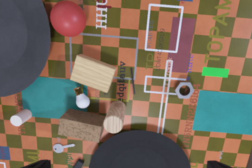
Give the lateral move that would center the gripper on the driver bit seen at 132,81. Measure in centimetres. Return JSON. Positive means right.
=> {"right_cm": 0.4}
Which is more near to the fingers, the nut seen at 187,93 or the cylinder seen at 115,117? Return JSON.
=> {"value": "cylinder"}
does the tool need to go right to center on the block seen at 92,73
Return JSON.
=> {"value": false}
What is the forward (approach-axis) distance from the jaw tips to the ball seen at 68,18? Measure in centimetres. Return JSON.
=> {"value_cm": 19.1}
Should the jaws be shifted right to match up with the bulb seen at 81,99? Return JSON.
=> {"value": false}
